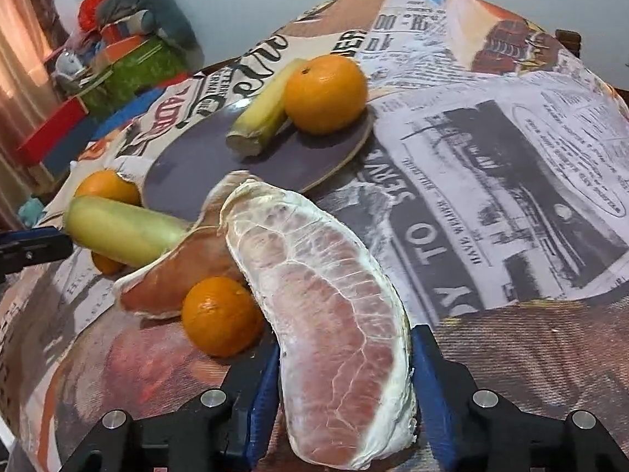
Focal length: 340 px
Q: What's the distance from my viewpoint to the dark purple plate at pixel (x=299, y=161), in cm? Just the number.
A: 24.3
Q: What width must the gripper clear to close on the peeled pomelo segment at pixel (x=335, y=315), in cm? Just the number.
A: 4.2
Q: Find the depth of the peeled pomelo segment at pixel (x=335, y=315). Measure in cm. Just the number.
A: 10.7
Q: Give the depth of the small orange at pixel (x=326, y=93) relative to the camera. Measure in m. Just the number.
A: 0.220
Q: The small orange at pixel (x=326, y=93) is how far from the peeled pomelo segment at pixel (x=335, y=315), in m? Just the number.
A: 0.173
